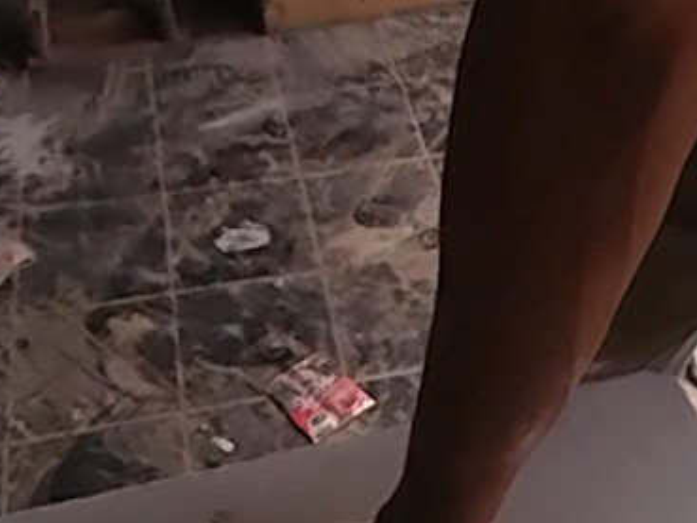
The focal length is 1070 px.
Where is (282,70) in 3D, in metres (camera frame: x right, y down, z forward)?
(-0.111, -0.325, 1.834)

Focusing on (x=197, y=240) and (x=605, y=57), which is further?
(x=197, y=240)

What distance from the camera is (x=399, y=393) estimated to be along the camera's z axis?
1316mm

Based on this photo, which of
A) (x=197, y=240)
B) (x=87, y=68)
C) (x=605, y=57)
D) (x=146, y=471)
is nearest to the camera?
(x=605, y=57)

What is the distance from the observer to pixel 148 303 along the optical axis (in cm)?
144.1

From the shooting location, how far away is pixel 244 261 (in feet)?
4.89

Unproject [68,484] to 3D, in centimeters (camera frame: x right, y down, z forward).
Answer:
(-30.8, 24.7, 124.7)

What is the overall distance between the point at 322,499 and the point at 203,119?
4.117 feet

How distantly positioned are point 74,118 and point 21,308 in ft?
1.36

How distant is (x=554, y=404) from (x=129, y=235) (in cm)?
117.1

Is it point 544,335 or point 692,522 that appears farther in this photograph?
point 692,522

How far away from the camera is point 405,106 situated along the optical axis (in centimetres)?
173.2

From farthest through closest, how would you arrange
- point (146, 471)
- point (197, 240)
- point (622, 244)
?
point (197, 240) > point (146, 471) > point (622, 244)

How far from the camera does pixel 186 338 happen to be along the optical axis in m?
1.40

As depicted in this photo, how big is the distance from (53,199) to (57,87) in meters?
0.27

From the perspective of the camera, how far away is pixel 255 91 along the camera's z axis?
1.78m

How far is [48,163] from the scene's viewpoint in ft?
5.47

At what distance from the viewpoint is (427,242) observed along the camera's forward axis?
1.47 metres

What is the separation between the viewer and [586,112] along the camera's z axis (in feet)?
1.14

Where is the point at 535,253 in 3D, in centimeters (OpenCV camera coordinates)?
(6.6, -0.3, 37.6)

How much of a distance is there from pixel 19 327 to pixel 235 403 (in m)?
0.31

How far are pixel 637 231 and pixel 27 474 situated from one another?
1.03m

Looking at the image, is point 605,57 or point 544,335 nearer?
point 605,57
